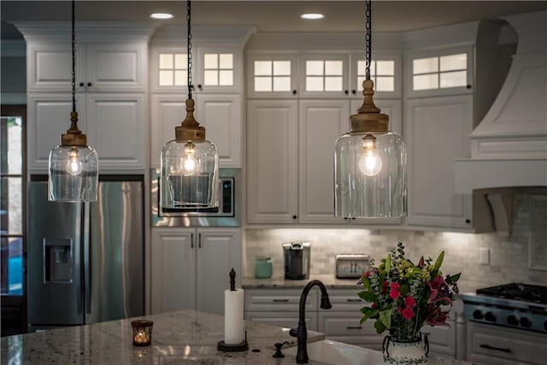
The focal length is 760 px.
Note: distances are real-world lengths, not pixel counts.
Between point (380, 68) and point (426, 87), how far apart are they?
1.27 feet

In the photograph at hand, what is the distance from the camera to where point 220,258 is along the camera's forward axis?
5.55 meters

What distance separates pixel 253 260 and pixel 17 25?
2.49 metres

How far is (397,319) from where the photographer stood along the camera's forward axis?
286 cm

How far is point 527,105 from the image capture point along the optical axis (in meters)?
4.96

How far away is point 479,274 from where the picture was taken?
5621 millimetres

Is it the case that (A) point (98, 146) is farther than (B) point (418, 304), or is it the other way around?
(A) point (98, 146)

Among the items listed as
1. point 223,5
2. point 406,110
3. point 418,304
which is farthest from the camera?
point 406,110

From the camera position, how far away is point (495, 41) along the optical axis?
5.45 meters

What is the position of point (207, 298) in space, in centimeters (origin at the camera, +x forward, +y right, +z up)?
(555, -48, -85)

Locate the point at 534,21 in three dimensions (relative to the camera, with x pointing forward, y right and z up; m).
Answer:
(5.03, 1.72, 1.06)

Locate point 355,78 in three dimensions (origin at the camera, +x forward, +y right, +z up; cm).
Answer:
(575, 62, 79)

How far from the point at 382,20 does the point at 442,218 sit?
146cm

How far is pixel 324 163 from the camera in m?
5.76

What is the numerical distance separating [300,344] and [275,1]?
7.53 feet

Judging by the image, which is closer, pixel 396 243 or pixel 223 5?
pixel 223 5

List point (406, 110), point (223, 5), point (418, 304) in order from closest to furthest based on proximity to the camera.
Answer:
point (418, 304) → point (223, 5) → point (406, 110)

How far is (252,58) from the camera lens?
582 cm

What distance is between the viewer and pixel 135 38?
17.8 feet

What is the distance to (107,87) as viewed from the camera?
544 centimetres

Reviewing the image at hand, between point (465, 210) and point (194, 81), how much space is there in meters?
2.15

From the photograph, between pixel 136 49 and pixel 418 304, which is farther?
pixel 136 49

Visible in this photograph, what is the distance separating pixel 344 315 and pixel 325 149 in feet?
4.08
